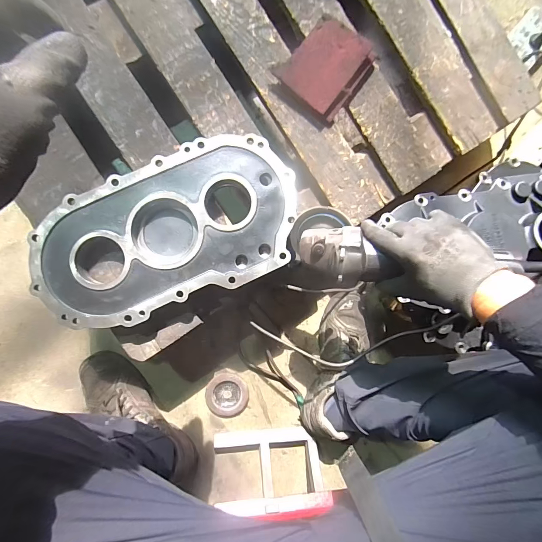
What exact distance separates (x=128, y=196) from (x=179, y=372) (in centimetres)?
36.7

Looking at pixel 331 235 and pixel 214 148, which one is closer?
pixel 331 235

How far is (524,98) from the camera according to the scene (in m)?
0.62

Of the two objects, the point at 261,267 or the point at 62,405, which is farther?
the point at 62,405

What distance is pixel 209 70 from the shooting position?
553 mm

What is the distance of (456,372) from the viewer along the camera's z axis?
473mm

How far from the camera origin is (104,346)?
0.67 meters

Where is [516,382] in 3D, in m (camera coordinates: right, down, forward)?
(0.288, 0.131, 0.384)

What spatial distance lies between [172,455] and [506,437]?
1.604ft

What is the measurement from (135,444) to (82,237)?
12.54 inches

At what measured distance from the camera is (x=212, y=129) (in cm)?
55.5

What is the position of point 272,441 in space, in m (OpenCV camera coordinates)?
(0.003, 0.346, 0.664)

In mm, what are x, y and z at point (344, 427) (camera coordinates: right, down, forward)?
(134, 283, 593)

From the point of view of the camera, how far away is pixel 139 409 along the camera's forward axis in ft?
1.95

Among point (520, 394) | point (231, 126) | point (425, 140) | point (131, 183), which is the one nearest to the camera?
point (520, 394)

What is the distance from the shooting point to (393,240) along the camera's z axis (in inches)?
15.29

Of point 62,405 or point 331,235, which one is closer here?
point 331,235

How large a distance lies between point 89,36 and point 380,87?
49.6 centimetres

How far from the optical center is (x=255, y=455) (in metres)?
0.68

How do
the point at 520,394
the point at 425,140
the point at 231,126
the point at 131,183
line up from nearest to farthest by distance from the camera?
the point at 520,394, the point at 131,183, the point at 231,126, the point at 425,140

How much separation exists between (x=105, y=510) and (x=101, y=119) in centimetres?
53.3

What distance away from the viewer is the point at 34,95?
16.2 centimetres

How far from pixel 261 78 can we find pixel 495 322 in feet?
1.67
